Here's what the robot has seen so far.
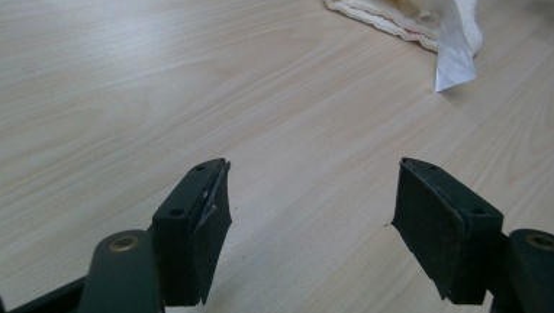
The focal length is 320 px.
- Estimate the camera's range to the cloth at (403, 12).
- ~11.4 in
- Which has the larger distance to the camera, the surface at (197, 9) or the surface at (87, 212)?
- the surface at (197, 9)
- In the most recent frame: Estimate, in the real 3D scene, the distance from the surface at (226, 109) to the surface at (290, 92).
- ~1.8 in
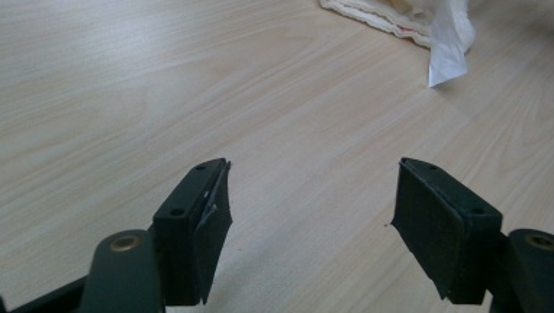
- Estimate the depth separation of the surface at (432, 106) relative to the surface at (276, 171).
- ~2.1 in
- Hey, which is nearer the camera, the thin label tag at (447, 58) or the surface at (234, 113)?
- the surface at (234, 113)
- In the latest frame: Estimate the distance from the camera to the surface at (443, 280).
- ~3.0 in
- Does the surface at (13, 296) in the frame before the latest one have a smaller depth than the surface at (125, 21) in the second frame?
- yes
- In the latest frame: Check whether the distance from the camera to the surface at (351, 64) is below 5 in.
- no
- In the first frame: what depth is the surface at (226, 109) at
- ~7.6 in
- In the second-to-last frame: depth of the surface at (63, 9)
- ~8.6 in
